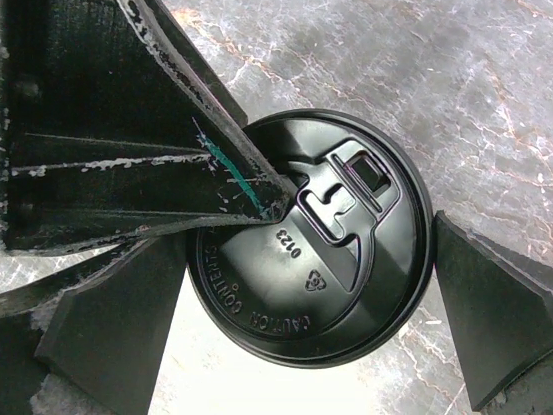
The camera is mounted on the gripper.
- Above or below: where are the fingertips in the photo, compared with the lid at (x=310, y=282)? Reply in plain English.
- The fingertips appear above the lid at (x=310, y=282) in the photo.
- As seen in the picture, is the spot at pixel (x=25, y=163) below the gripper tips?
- No.
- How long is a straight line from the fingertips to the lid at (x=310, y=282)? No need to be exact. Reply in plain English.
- About 21 millimeters straight-line.
